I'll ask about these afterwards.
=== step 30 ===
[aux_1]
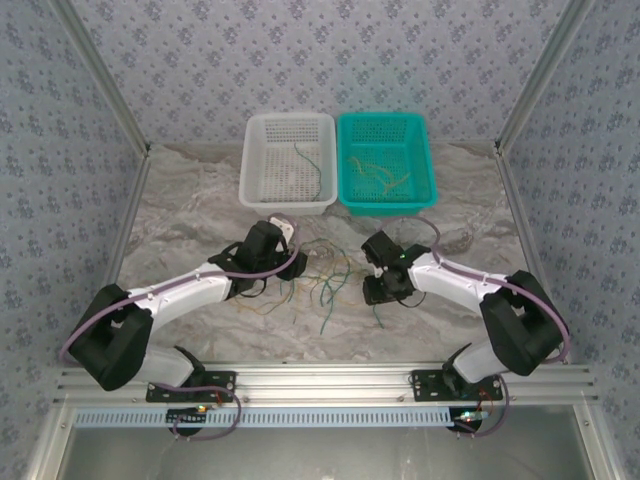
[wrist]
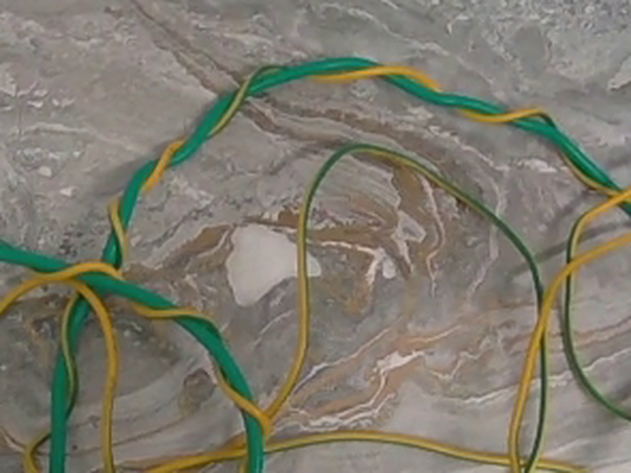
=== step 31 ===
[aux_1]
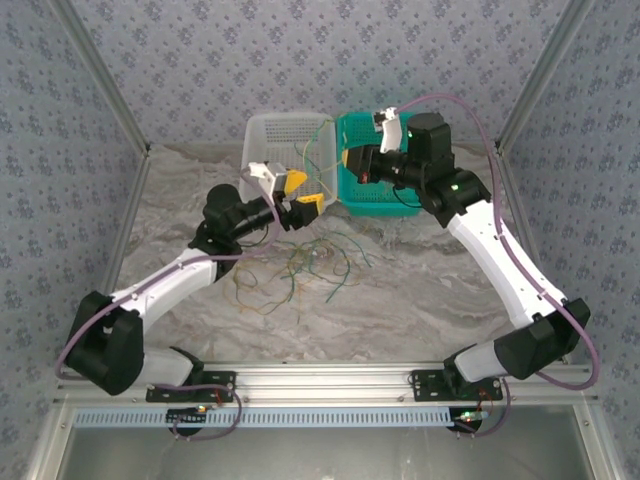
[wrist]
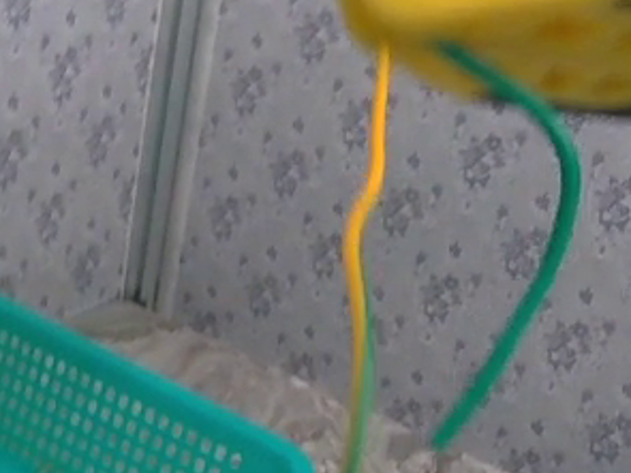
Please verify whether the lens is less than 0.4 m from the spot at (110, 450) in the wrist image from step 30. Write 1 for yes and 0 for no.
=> 1
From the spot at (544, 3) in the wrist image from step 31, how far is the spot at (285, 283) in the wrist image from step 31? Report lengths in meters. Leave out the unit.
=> 0.720
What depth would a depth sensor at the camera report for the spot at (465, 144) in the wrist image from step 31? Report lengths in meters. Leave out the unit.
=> 0.725
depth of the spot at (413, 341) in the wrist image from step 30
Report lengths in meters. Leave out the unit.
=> 0.194
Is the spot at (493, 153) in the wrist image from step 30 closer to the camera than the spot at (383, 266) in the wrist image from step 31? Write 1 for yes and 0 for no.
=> 1
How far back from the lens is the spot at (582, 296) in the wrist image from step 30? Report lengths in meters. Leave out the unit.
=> 0.208
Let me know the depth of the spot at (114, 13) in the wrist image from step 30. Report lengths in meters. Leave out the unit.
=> 0.205
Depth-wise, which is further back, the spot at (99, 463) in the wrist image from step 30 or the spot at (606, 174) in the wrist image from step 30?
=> spot at (606, 174) in the wrist image from step 30
